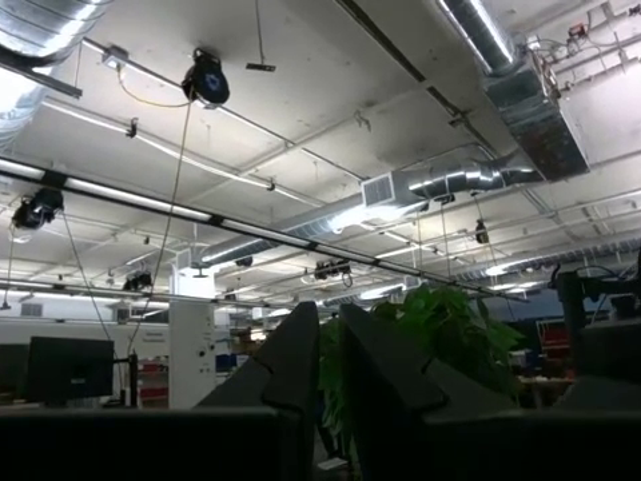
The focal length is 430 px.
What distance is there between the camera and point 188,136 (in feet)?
10.239

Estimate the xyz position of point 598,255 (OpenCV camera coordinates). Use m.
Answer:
(3.234, 0.181, 5.243)

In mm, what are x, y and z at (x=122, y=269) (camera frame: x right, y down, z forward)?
(-2491, 361, 5246)

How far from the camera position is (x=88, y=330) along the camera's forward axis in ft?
16.476

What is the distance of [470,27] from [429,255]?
139.86 inches

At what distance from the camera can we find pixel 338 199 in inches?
168.68

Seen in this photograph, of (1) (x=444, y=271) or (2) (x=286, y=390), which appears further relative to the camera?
(1) (x=444, y=271)

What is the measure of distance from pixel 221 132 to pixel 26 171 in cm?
130.0

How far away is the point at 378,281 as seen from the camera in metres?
5.350

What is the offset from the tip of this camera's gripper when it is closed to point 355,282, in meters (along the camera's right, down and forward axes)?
(0.419, 0.496, 5.230)

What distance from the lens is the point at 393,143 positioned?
3500 mm

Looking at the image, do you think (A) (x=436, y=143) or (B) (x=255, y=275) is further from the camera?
(B) (x=255, y=275)

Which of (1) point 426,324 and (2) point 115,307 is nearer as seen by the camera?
(1) point 426,324

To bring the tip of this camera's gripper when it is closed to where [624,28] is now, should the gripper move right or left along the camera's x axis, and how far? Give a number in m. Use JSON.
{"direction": "right", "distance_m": 1.698}

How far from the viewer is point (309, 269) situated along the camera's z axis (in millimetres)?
5331

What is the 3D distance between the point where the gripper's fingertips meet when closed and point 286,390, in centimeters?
4.9

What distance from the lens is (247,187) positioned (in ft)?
12.727

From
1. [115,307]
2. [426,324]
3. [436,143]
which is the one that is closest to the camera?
[426,324]

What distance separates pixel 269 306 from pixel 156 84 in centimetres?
320.4

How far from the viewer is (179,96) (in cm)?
272.7

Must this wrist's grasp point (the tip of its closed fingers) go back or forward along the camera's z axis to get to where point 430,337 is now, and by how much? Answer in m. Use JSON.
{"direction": "forward", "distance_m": 0.313}

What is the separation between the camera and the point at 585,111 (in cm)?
321.2

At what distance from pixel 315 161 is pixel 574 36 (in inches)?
73.96

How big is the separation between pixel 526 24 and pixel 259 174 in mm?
2161

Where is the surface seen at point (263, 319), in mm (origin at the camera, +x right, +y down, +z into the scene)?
(-704, 976, 5268)

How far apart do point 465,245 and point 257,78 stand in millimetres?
3494

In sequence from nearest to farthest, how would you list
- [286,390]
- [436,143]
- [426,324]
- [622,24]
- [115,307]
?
[286,390] < [426,324] < [622,24] < [436,143] < [115,307]
